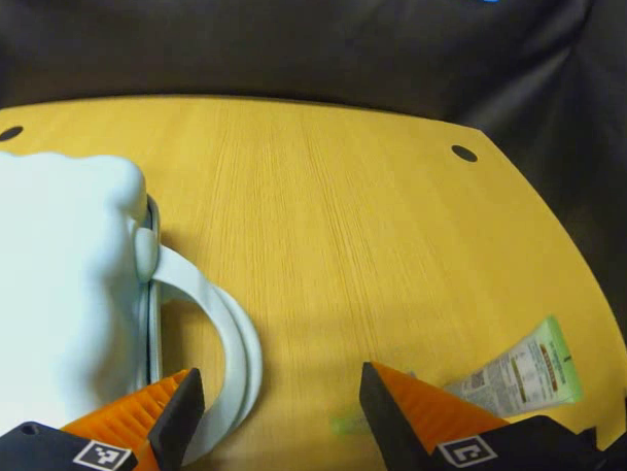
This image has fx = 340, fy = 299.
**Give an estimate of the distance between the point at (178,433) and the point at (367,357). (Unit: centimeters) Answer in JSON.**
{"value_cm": 17.6}

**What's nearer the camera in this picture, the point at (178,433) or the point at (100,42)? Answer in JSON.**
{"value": "point at (178,433)"}

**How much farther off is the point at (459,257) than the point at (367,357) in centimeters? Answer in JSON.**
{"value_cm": 10.0}

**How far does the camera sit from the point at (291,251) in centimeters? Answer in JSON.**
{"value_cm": 30.2}

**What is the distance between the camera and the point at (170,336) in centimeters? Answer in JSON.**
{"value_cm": 21.8}

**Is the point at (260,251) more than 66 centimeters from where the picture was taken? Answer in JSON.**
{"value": false}

